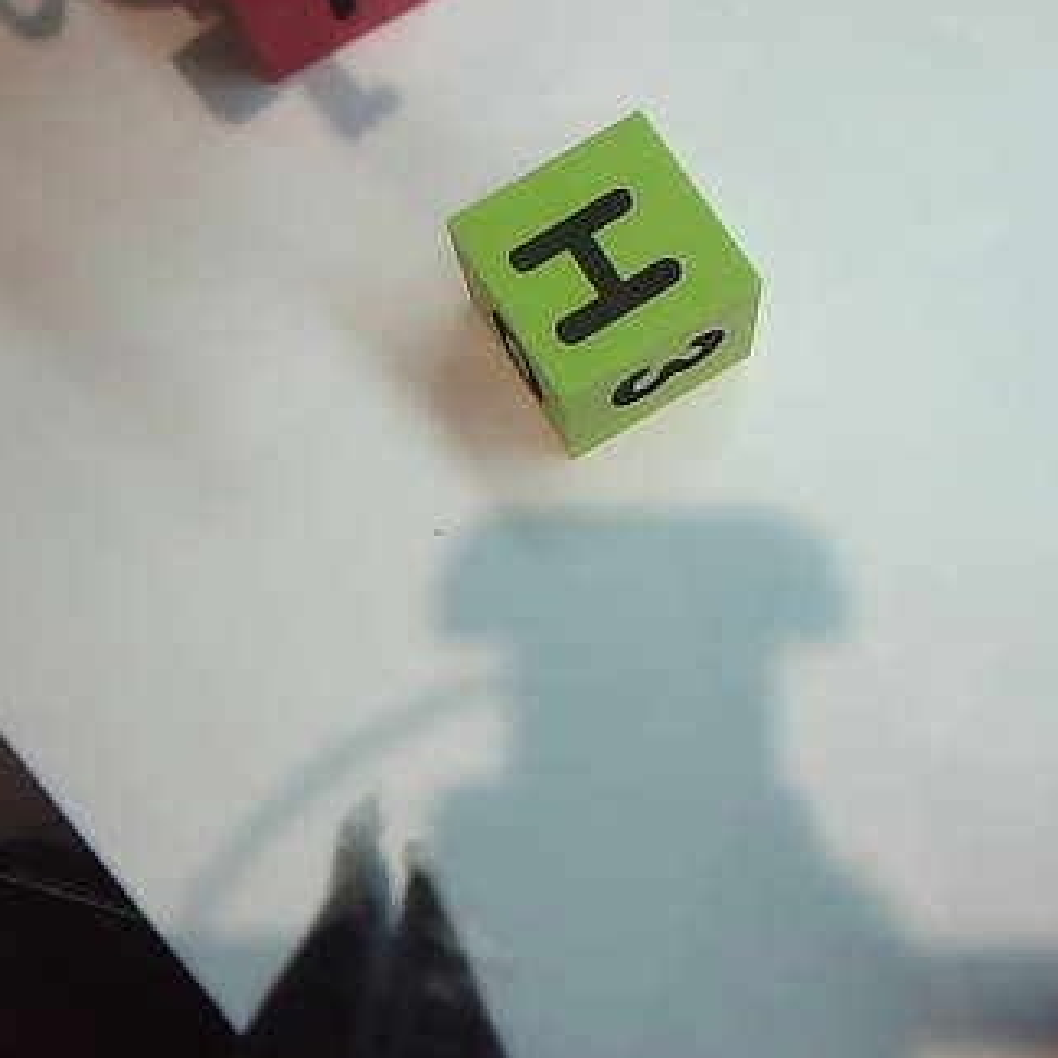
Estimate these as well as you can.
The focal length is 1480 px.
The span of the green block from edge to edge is 5.3 centimeters.
